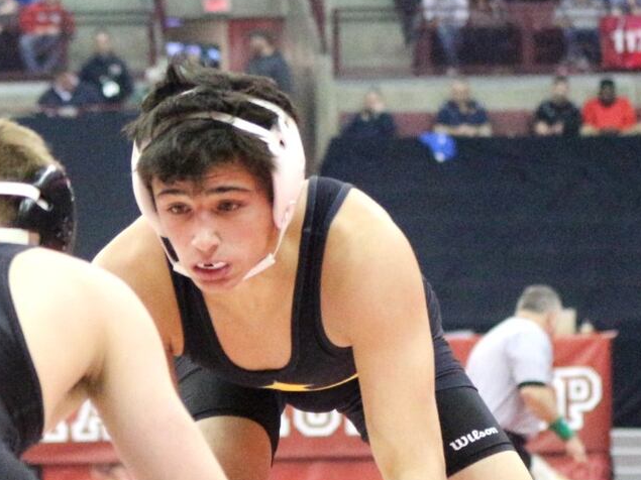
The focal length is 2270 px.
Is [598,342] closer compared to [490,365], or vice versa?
[490,365]

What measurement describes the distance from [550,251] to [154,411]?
15.1m

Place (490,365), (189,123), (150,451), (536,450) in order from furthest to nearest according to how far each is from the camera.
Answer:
(536,450) → (490,365) → (189,123) → (150,451)

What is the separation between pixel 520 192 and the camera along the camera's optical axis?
18.1 meters

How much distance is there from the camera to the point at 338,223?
4.03 m

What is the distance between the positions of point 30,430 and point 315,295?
3.82 feet

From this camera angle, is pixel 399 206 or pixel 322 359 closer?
pixel 322 359

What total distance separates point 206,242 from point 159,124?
0.20 meters

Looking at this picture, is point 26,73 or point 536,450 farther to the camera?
point 26,73

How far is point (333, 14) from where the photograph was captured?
21.0m

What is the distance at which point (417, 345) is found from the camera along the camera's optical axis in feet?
13.2

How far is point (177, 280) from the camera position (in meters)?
4.19

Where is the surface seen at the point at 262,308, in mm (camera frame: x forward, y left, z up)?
(4141, 105, -124)

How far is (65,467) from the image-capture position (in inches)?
503

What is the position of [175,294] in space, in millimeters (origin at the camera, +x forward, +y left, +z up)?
(4205, 269, -102)

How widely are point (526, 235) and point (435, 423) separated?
13994mm

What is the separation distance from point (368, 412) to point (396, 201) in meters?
13.9

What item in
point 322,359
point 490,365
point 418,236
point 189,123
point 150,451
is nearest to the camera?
point 150,451

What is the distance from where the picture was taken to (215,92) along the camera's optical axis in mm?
3619

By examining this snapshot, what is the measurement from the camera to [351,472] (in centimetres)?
1278

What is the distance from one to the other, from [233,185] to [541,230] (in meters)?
14.4

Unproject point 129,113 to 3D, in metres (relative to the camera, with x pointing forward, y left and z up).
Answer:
(17.69, 1.48, 0.98)

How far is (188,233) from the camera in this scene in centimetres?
366
